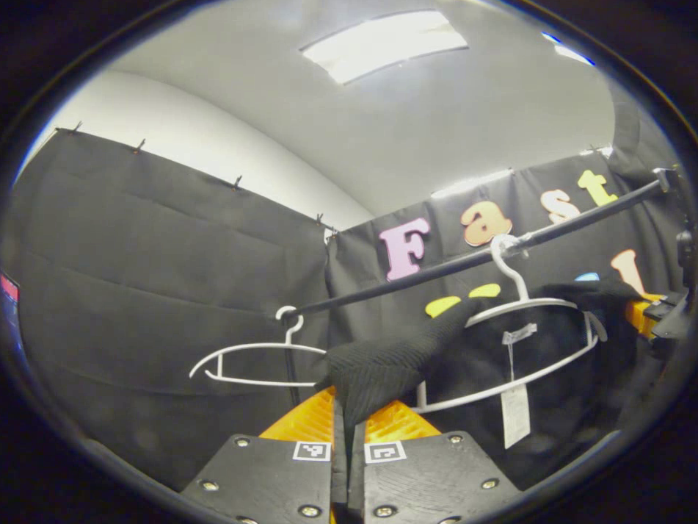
<question>Tell which is farther away: the spot at pixel 357,306 or the black garment at 384,367. Format: JSON</question>
<answer>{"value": "spot at pixel 357,306"}</answer>
<question>Is the spot at pixel 188,296 less than 440 millimetres out from the lens? Format: JSON</question>
<answer>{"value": false}</answer>
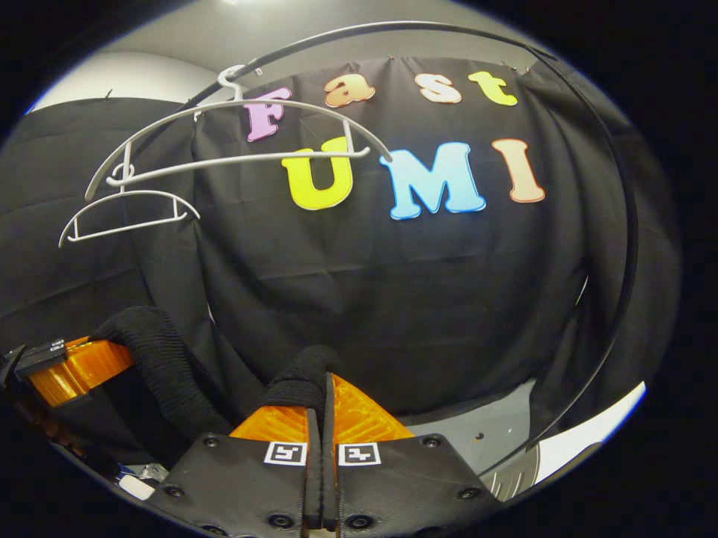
<question>Tell which is farther away: the spot at pixel 375,128 or the spot at pixel 292,406. Format: JSON</question>
<answer>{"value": "spot at pixel 375,128"}</answer>
<question>Is the spot at pixel 410,232 less than 330 millimetres out from the lens? Format: JSON</question>
<answer>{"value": false}</answer>
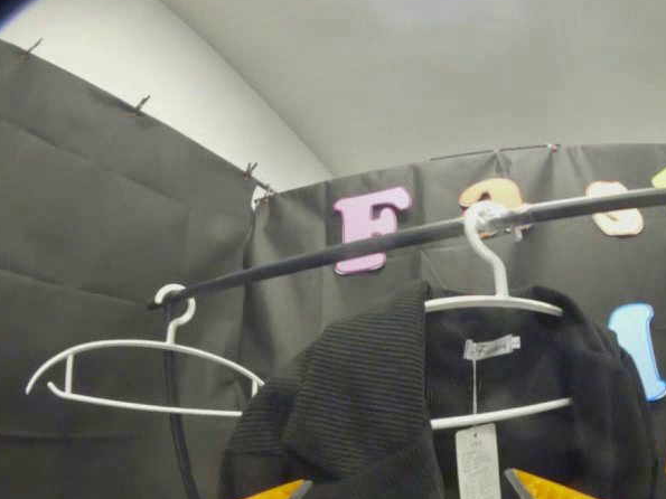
<question>Tell which is farther away: the rail at 500,223 or the spot at pixel 388,115. Format: JSON</question>
<answer>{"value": "spot at pixel 388,115"}</answer>
<question>Is the spot at pixel 336,460 less than 100 millimetres out from the lens? Format: JSON</question>
<answer>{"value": false}</answer>
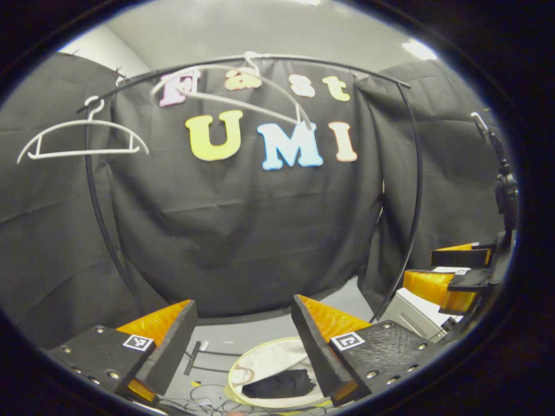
<question>Tell which is farther away: the black cloth wall at 243,231 or the black arched rail at 96,208. Format: JSON</question>
<answer>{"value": "black cloth wall"}</answer>
<question>Is the spot at pixel 229,334 less than 500 millimetres out from the lens? Format: JSON</question>
<answer>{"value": false}</answer>
